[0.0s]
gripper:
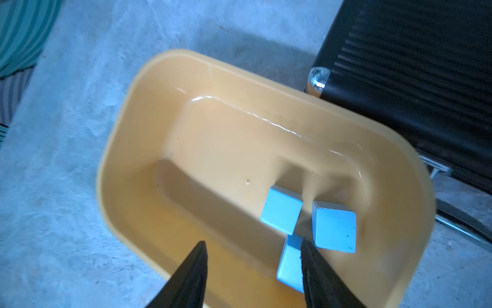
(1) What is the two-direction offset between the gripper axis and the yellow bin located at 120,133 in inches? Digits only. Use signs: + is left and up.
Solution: [4.9, 1.2]
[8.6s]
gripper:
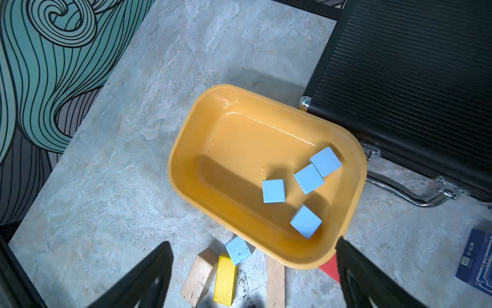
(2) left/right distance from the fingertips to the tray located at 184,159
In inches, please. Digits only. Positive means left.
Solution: 4.2
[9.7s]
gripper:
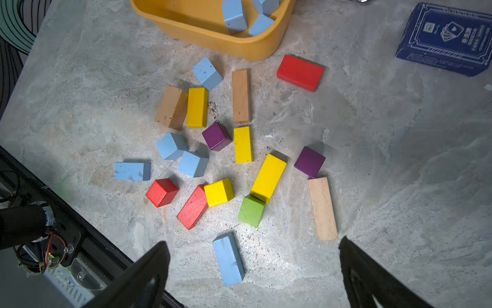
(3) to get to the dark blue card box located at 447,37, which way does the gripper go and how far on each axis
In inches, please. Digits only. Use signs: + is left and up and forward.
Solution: [-9.2, 4.3, 7.1]
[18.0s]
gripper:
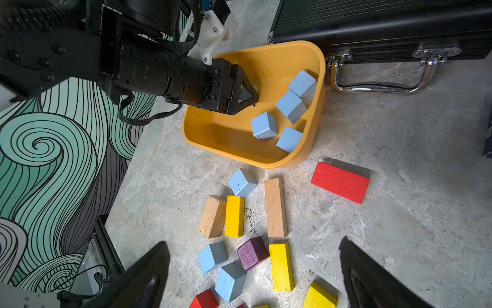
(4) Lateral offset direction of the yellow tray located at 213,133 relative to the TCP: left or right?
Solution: left
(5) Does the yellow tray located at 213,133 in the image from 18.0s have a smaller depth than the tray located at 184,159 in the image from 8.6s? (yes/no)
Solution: No.
